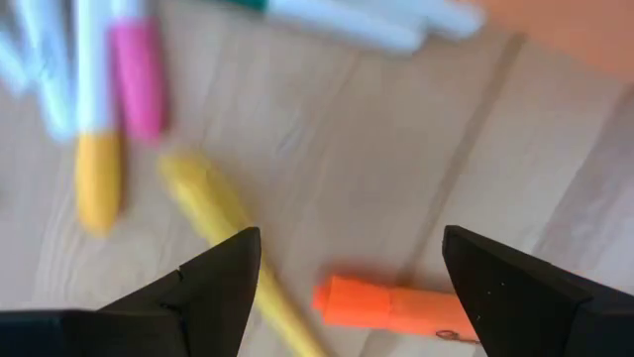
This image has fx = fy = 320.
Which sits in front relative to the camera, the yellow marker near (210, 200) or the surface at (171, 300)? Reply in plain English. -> Between the yellow marker near (210, 200) and the surface at (171, 300), the one more in the foreground is the surface at (171, 300).
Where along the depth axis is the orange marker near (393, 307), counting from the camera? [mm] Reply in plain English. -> The depth of the orange marker near (393, 307) is 127mm.
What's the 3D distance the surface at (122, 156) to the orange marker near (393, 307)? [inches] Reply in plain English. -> The actual distance between the surface at (122, 156) and the orange marker near (393, 307) is close to 4.6in.
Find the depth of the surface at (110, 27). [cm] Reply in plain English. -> Along the camera's viewing axis, the surface at (110, 27) is 10.0cm out.
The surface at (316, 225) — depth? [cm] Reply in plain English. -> The distance from the camera to the surface at (316, 225) is 12.4cm.
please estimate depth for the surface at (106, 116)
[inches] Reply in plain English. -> The distance from the camera to the surface at (106, 116) is 4.3in.
